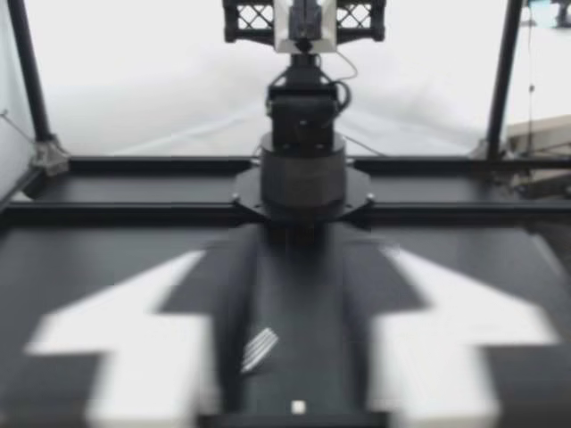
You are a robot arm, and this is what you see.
Relative to the camera, point (405, 54) sits at a depth of 98.9 cm.
The distance of point (405, 54) from point (415, 212) is about 33.2 cm.
The distance from the camera to point (435, 198) is 85.5 cm.
The range from the camera to point (270, 332) is 58.3 cm.
Point (415, 212) is at a depth of 80.3 cm.
Along the camera's viewing axis, the fork @ (260, 349) is 55.9 cm out.
Along the camera's viewing axis, point (218, 102) is 102.3 cm out.
The camera is separated from point (414, 104) by 103.2 cm.
